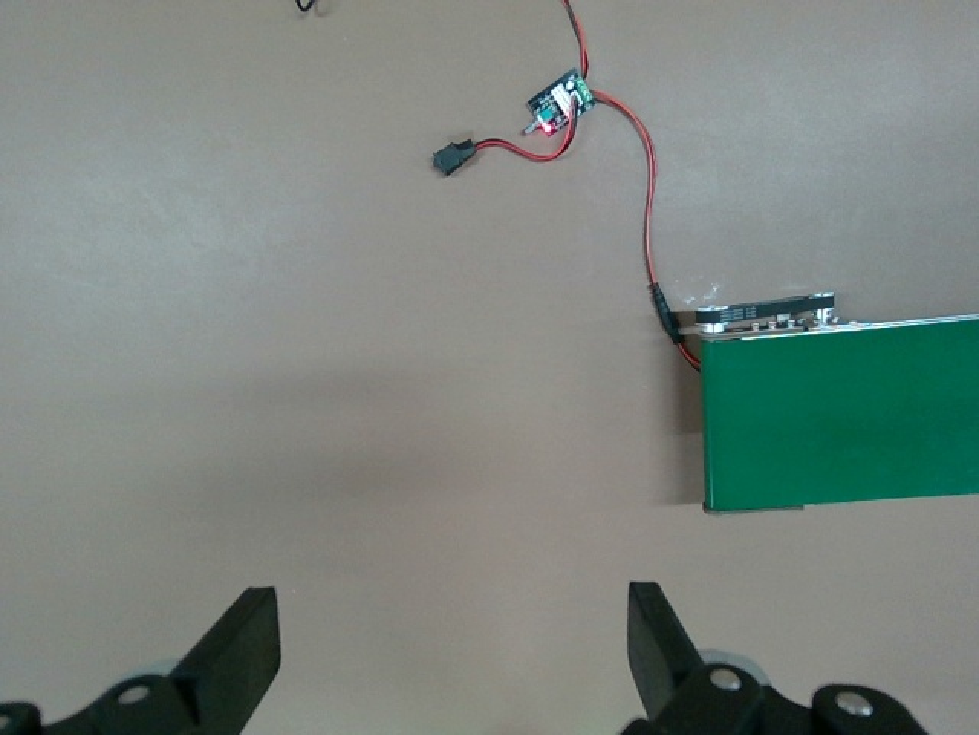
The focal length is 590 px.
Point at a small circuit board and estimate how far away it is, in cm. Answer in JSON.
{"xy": [552, 103], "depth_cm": 51.3}
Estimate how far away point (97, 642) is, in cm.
65.6
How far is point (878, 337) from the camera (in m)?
0.472
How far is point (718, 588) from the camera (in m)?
0.597
